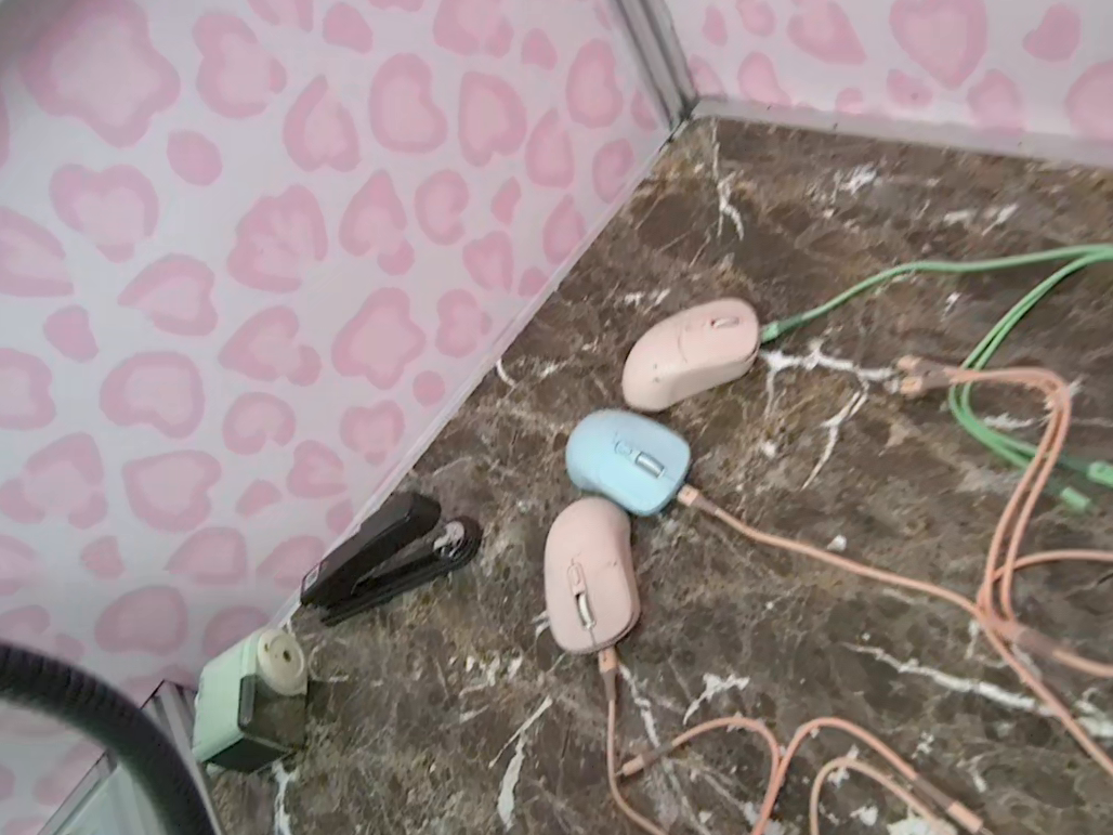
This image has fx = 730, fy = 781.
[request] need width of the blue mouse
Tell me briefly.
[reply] roughly 57 mm
